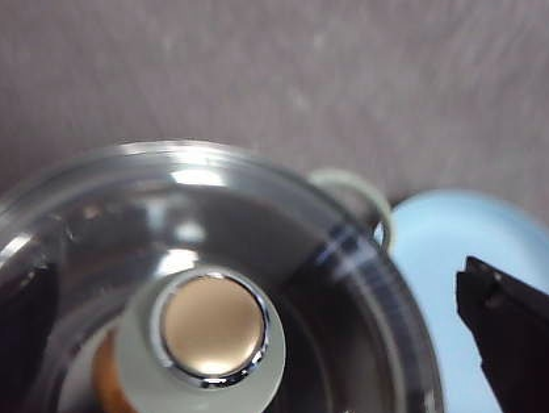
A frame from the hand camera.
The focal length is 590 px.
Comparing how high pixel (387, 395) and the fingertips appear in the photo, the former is lower.
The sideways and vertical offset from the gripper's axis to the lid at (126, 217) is 7 centimeters to the left and 7 centimeters down.
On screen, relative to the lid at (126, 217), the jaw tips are lower.
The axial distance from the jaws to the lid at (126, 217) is 17 centimeters.
